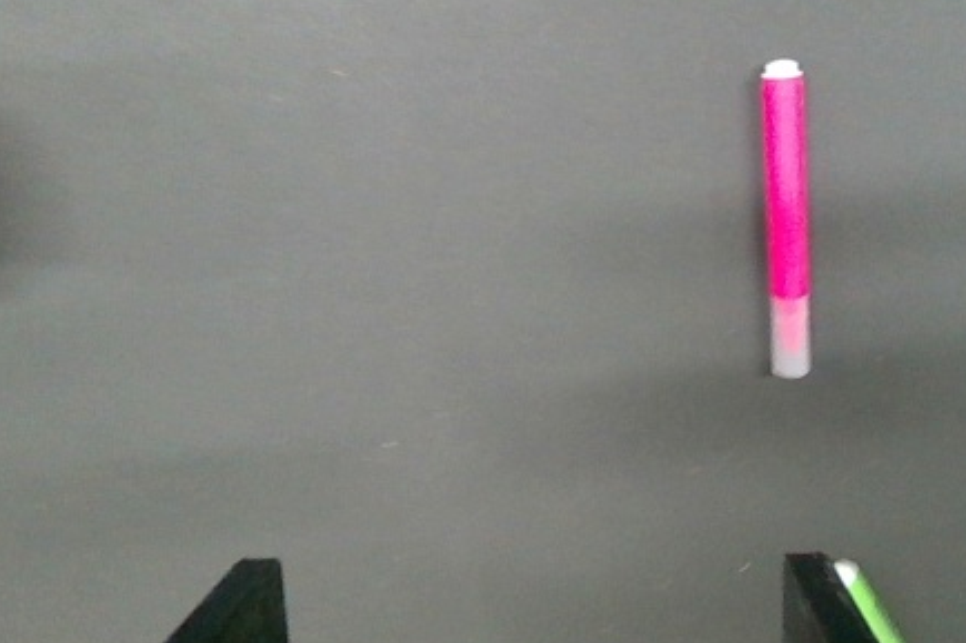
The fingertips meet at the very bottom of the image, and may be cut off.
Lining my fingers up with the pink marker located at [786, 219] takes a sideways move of 8.9 centimeters right.
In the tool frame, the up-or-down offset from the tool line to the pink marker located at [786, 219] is 7.3 centimeters up.
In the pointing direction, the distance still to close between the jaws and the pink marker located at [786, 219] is 19.5 centimeters.
